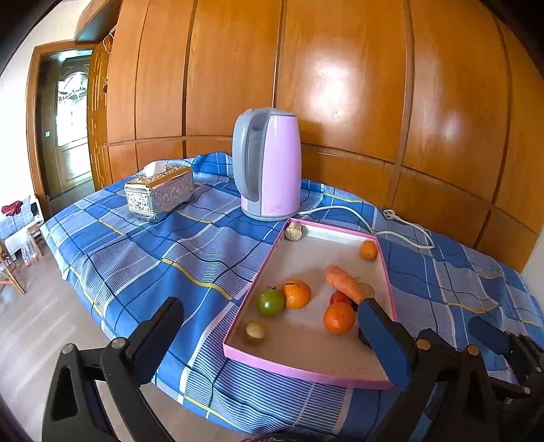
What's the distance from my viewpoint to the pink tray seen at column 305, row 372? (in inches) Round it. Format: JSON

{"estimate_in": 6}

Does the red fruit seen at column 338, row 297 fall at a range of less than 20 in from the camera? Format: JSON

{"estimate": true}

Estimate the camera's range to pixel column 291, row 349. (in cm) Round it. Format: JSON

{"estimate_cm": 21}

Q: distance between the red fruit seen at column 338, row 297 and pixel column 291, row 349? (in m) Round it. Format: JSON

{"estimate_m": 0.09}

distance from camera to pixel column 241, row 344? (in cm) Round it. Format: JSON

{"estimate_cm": 21}

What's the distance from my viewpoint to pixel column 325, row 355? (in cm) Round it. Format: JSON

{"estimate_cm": 20}

